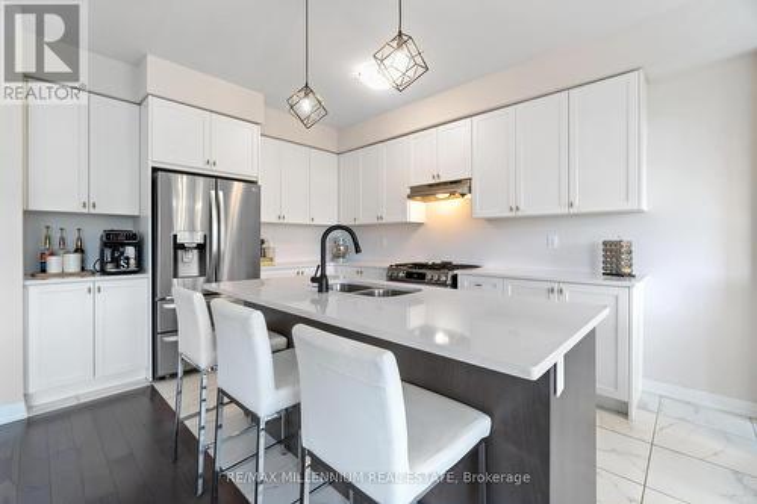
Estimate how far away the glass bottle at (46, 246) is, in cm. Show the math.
Endpoints: (50, 226), (41, 273)
True span ≈ 39.6 cm
Span in the image = sqrt((50 - 41)^2 + (273 - 226)^2) = 48 px
Focal length ≈ 350 px
Distance = focal length * true span / span in the image = 350 * 39.6 / 48 = 288.8 cm
